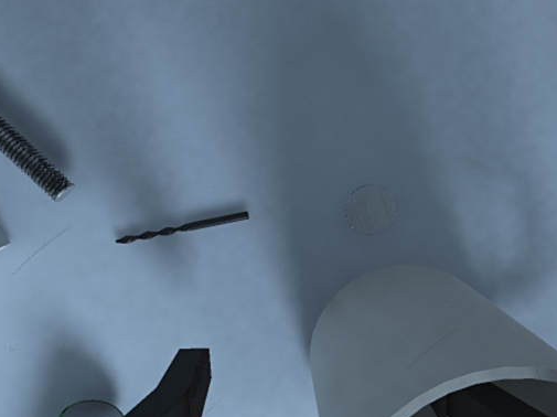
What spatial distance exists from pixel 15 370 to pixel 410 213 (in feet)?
0.60

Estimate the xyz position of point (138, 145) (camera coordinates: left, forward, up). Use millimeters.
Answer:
(56, 178, 25)

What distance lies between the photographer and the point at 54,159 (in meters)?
0.18

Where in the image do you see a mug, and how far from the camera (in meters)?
(430, 354), 0.116 meters

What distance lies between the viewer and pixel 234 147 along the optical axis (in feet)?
0.59

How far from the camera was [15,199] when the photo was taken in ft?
0.59

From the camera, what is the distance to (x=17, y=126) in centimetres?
17.6

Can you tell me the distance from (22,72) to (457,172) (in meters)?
0.18

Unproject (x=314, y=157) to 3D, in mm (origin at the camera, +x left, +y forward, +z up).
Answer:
(-15, 180, 21)

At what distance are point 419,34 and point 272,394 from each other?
0.531 feet

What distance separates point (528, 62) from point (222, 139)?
12.5 centimetres

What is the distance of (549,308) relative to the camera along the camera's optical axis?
0.19 metres

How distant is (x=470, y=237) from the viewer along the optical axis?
0.19 meters

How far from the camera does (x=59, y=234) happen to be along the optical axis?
18.3cm

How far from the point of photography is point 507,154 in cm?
18.1
